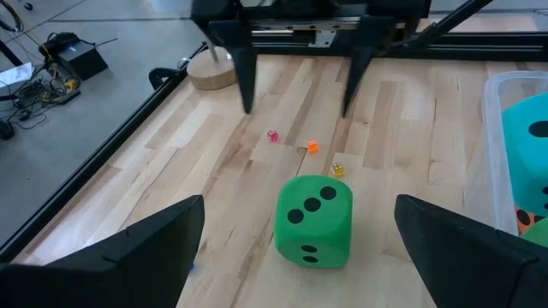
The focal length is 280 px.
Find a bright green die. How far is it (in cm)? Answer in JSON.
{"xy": [312, 225], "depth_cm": 27.1}
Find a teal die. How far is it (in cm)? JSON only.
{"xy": [526, 115], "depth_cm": 22.3}
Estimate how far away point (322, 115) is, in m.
0.49
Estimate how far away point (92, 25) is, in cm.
396.1
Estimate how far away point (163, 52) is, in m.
2.98
